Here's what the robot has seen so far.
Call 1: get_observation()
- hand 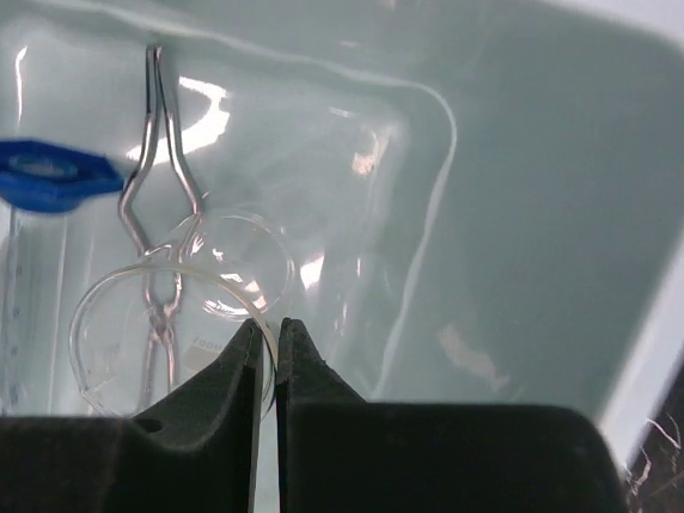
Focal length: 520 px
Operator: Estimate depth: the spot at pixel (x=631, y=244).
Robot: 107 mm
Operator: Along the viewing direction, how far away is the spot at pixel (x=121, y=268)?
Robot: 215 mm
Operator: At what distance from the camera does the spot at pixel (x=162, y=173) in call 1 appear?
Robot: 215 mm
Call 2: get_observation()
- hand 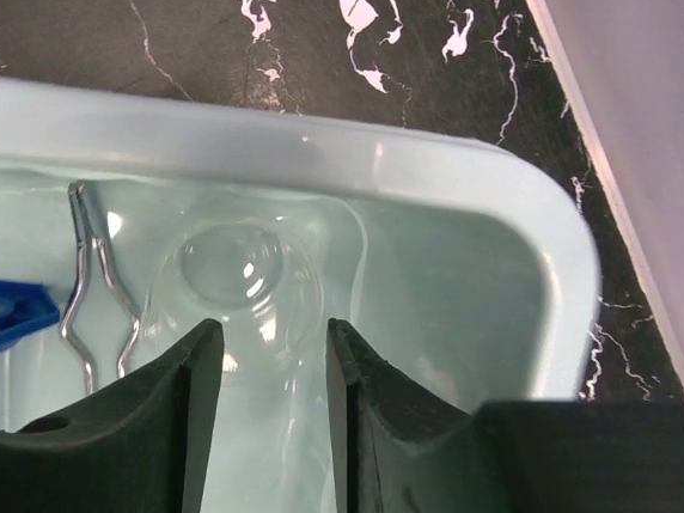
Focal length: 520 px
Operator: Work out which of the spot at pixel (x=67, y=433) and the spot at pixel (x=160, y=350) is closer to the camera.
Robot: the spot at pixel (x=67, y=433)
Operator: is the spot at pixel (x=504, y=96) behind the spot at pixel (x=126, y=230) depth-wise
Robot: yes
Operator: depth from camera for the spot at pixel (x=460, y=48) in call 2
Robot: 242 mm
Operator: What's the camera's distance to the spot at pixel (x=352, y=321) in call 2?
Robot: 218 mm
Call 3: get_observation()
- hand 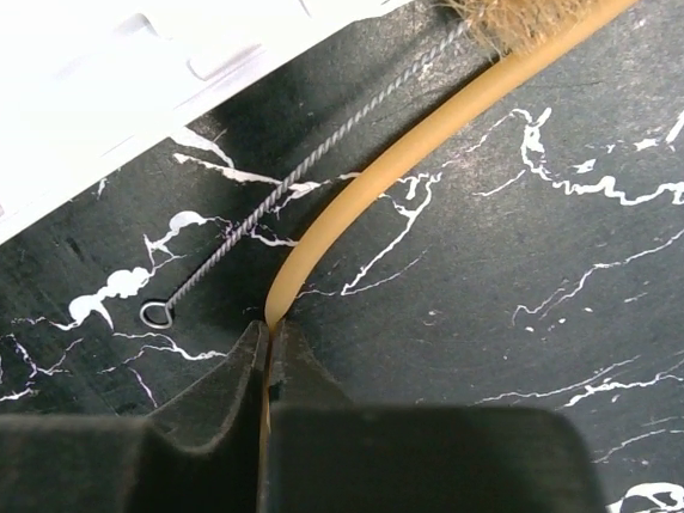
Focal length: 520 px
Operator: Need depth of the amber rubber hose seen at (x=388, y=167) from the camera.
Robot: 129 mm
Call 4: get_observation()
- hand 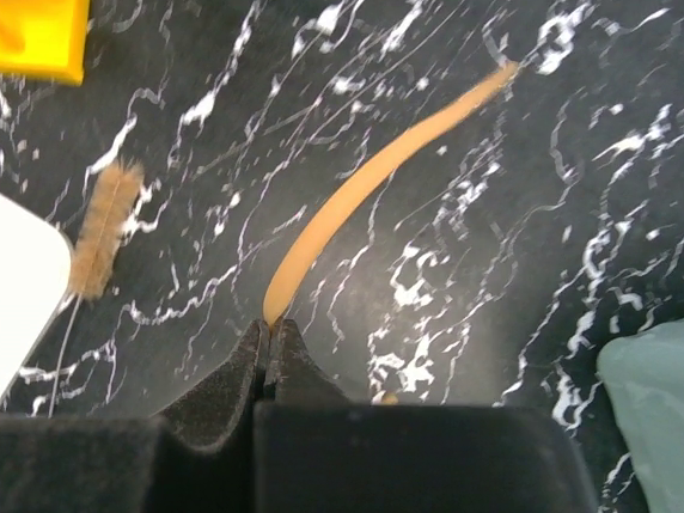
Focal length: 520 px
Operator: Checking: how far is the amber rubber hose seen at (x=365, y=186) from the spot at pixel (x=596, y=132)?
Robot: 166 mm
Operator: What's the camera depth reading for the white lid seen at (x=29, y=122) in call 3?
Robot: 110 mm
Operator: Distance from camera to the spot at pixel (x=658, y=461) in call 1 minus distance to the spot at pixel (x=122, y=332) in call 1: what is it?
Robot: 97 mm
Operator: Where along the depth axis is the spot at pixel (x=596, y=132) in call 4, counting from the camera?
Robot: 376 mm
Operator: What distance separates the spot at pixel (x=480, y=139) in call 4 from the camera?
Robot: 369 mm
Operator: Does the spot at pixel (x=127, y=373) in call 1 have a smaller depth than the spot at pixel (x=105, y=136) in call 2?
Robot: no
